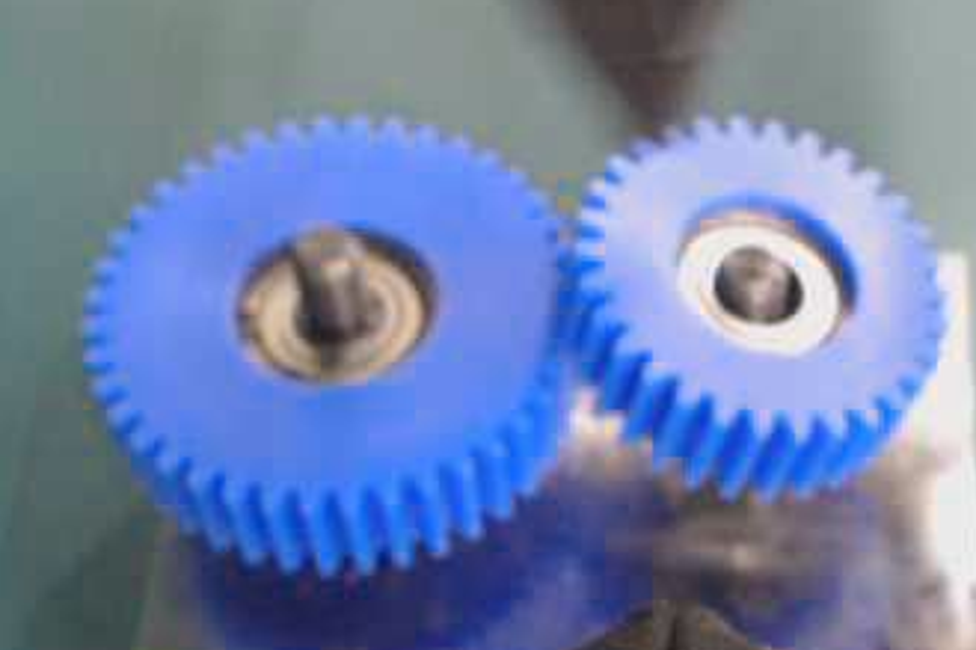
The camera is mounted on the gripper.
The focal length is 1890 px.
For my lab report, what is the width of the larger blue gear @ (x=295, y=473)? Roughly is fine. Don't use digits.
seven centimetres

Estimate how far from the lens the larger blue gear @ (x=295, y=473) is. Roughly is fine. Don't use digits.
twenty-six centimetres

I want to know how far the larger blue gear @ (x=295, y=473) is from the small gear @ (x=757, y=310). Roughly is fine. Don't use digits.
seven centimetres

